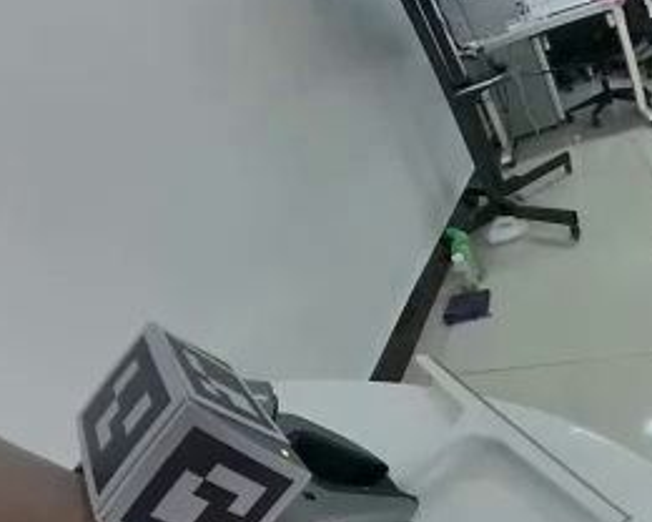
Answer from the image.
### Depth to the surface at (x=161, y=294), please.
69 cm

### please estimate depth for the surface at (x=329, y=161)
115 cm

### So how far away from us is the surface at (x=480, y=274) in this picture?
135 cm

